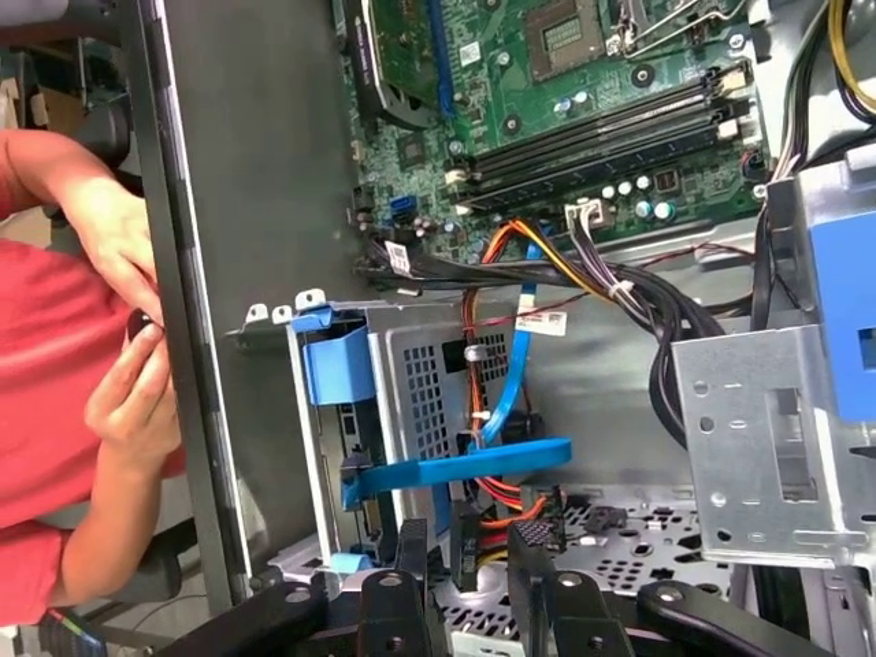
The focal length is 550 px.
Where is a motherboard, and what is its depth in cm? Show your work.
Location: (497, 110)
Endpoints: (351, 130), (760, 130)
Span in the image = 760 − 351 = 409 px
True span ≈ 25.3 cm
Depth = focal length × true span ÷ span in the image = 550 × 25.3 ÷ 409 = 34.0 cm
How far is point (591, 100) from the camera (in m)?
0.295
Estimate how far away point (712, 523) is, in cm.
14.6
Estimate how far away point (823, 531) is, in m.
0.133
